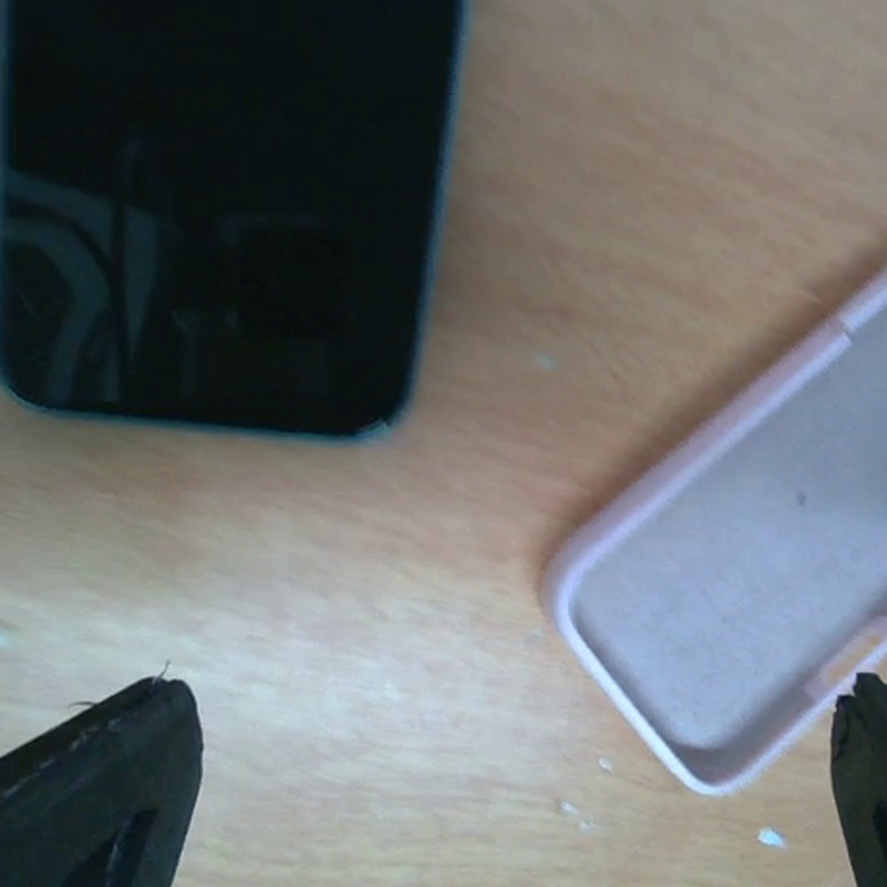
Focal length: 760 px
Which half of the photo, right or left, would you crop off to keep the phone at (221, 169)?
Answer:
Right
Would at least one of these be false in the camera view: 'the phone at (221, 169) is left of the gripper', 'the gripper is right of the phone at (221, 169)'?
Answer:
No
